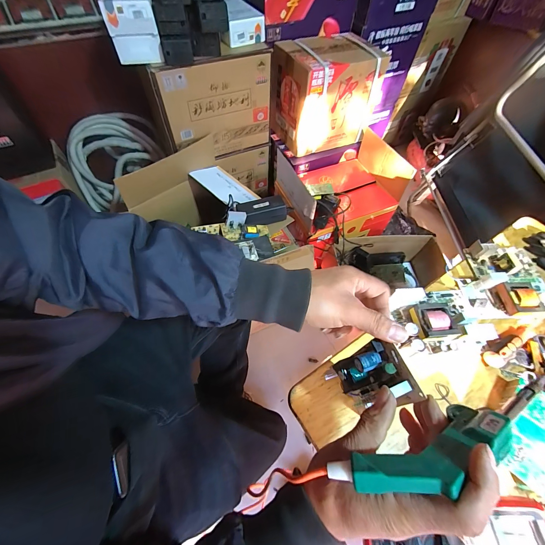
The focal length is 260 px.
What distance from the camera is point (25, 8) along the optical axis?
80.7 centimetres

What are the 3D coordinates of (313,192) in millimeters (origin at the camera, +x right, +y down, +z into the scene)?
(138, -268, 889)

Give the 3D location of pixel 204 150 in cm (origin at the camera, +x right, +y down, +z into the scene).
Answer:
(-24.7, -44.5, 96.6)

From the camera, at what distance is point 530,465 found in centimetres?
31.9

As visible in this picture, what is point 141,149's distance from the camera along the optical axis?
1139 mm

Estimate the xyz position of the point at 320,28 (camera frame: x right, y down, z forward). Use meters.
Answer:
(0.166, -0.840, 0.910)

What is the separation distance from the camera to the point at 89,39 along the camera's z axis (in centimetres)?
88.5

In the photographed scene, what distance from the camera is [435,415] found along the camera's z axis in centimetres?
23.6

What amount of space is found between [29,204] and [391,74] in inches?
55.07

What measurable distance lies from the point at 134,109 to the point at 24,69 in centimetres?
33.0

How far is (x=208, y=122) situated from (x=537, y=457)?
108.9 centimetres

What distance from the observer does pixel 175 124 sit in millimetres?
859

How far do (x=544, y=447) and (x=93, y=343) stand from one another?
23.97 inches

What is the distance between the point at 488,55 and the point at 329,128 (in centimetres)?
92.2

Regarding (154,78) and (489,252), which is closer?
(489,252)

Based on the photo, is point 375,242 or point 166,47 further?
point 375,242

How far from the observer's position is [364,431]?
0.760 feet

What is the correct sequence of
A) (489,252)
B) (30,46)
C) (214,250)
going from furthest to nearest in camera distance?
(30,46)
(489,252)
(214,250)

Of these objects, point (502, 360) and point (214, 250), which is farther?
point (502, 360)

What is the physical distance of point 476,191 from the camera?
97.1 cm

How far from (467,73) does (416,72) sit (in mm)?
284

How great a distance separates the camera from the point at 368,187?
102.6cm

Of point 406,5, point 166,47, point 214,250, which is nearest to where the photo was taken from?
point 214,250
